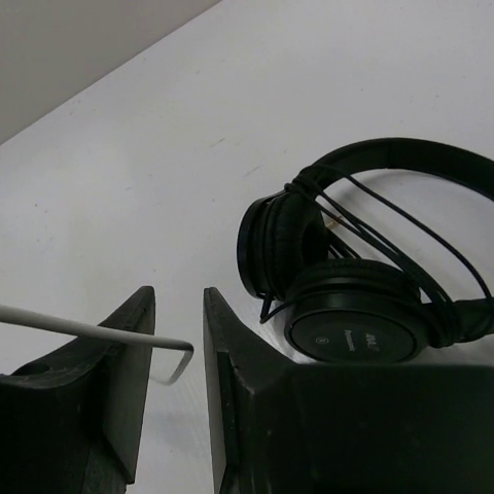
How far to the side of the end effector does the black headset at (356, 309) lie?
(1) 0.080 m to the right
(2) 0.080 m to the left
1
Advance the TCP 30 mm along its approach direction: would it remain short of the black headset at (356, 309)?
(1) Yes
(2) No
2
